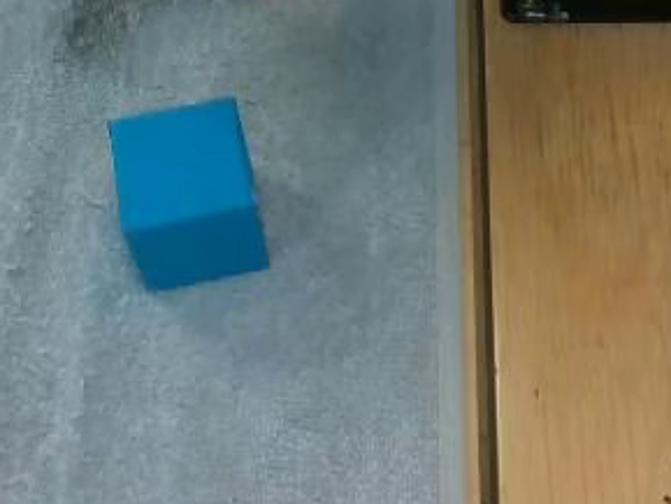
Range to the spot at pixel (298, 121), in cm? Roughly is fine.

roughly 47cm

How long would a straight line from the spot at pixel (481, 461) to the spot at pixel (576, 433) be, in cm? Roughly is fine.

roughly 3cm

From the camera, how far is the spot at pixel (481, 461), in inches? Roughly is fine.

roughly 16in

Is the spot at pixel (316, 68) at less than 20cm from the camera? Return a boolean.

false

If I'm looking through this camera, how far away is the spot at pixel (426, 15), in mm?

roughly 491mm

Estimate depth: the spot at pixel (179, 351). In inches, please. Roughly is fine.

roughly 17in

